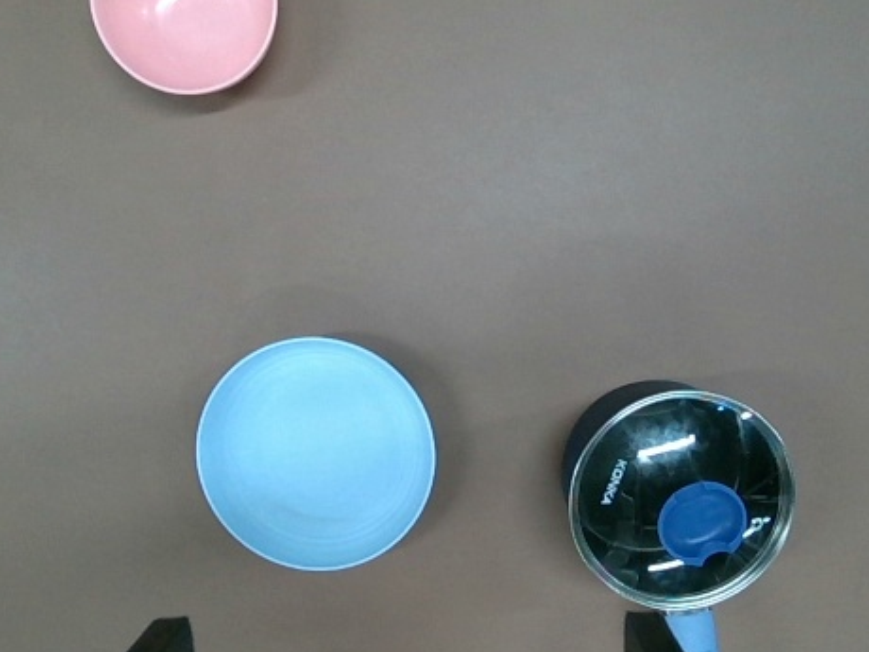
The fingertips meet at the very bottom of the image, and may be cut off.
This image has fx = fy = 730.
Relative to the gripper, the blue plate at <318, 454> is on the left.
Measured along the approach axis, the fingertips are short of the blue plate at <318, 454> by 16.4in.
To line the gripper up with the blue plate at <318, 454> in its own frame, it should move 3.8in to the left and 2.5in down.
